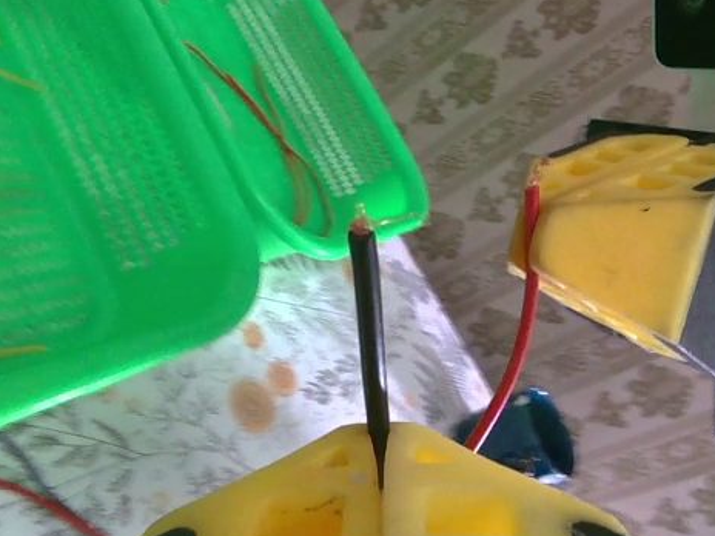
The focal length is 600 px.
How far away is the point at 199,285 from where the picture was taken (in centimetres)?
33.6

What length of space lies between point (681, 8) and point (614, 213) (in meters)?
0.088

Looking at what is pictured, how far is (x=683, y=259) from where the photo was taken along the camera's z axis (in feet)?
0.411

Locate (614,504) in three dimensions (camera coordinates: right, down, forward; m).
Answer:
(0.310, 0.285, 0.727)

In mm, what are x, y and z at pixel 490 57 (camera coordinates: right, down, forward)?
(156, -246, 686)

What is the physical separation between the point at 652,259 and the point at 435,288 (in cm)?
65.4

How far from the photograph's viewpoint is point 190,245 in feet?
1.147

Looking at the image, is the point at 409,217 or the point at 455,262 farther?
the point at 455,262

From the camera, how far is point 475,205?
0.732 metres

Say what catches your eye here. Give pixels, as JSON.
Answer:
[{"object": "blk strand", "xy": [370, 331]}]

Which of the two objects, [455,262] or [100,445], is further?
[455,262]

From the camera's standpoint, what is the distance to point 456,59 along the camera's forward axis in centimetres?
70.5

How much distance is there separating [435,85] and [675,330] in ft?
2.104

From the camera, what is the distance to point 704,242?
125 millimetres

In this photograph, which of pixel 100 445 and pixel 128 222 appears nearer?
pixel 100 445

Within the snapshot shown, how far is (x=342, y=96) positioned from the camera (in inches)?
23.65

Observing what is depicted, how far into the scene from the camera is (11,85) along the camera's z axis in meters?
0.377

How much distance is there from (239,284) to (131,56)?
160 mm
